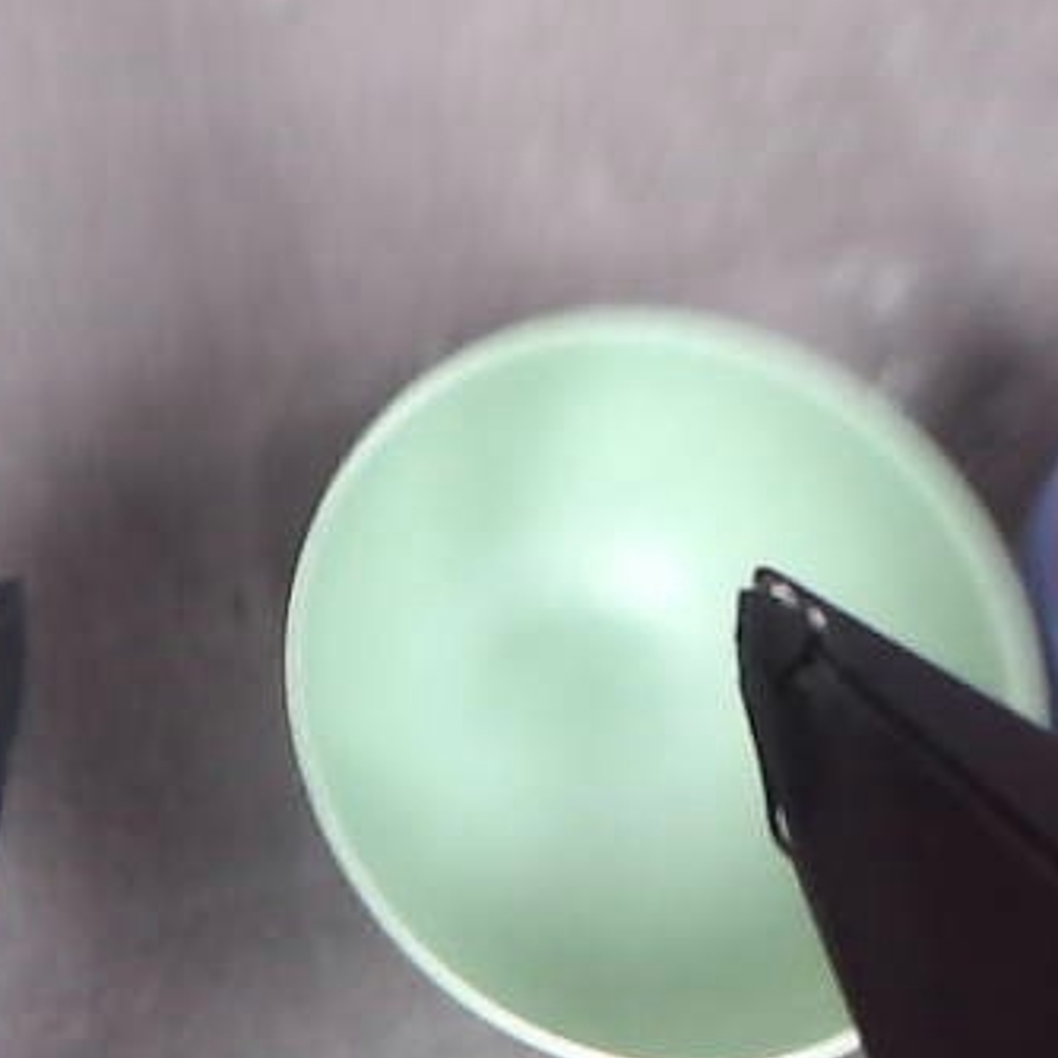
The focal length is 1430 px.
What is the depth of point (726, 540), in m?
0.35
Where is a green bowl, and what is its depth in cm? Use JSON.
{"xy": [647, 666], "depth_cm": 35.5}
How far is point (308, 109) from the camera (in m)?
0.44
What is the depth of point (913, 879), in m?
0.10
